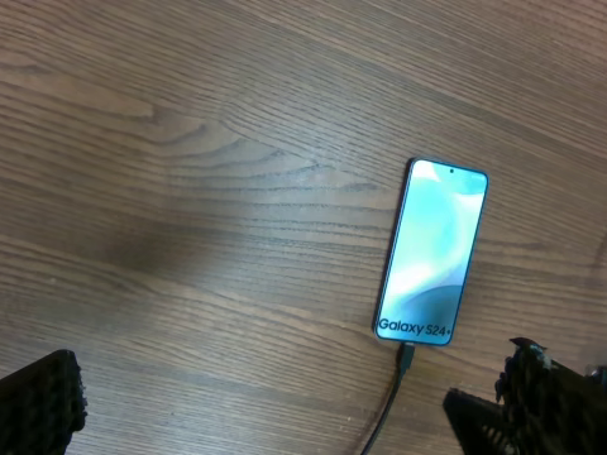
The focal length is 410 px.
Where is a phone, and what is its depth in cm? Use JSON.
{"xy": [447, 188], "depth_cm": 34.4}
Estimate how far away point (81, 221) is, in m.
0.303
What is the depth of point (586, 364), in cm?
41.1
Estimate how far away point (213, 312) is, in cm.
33.1
